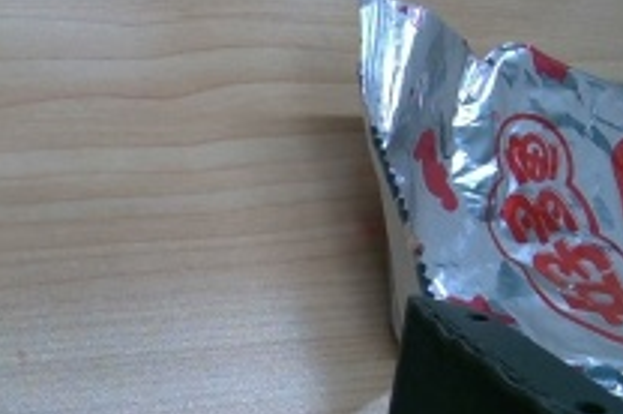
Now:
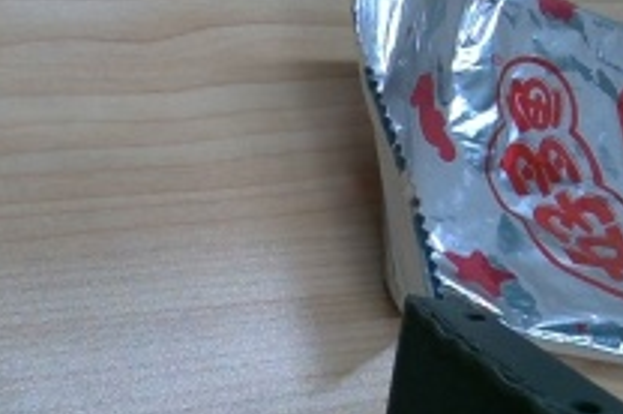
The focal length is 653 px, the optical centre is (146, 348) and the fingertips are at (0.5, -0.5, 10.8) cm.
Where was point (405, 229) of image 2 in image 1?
[409, 274]
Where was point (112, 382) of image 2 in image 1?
out of view
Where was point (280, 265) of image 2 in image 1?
[291, 308]
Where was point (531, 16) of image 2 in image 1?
[527, 76]
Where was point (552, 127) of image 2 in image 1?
[549, 179]
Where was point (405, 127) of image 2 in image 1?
[409, 180]
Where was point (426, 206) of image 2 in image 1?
[429, 254]
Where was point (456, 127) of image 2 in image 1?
[458, 179]
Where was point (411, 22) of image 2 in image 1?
[414, 83]
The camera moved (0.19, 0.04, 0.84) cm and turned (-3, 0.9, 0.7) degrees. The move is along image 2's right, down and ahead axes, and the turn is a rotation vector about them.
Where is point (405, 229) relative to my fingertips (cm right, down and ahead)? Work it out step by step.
Same point in image 1: (409, 274)
Lens distortion: small
Without the rotation = (409, 274) rotated by (3, -0.9, -0.7) degrees = (398, 237)
Disparity in y = 237 - 229 = 8 px, too small to triangulate
Estimated depth ≈ 12.2 cm
Right of the camera = (x - centre x) × depth / focal length = (405 - 146) × 12.2 / 653 = 4.8 cm
Down from the camera = (y - centre y) × depth / focal length = (229 - 348) × 12.2 / 653 = -2.2 cm
Offset = (right, down, depth) - fingertips = (4.8, -2.2, 12.2) - (0.5, -0.5, 10.8) = (4.3, -1.7, 1.4) cm
Is that point where the fingertips would close? no
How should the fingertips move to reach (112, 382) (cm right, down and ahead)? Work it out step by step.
Same point in image 1: out of view, so can't triangulate
Estimated depth ≈ 11.6 cm
Right of the camera = (x - centre x) × depth / focal length = (112 - 146) × 11.6 / 653 = -0.6 cm
Down from the camera = (y - centre y) × depth / focal length = (382 - 348) × 11.6 / 653 = 0.6 cm
Offset = (right, down, depth) - fingertips = (-0.6, 0.6, 11.6) - (0.5, -0.5, 10.8) = (-1.1, 1.1, 0.8) cm
Is that point where the fingertips would close? maybe
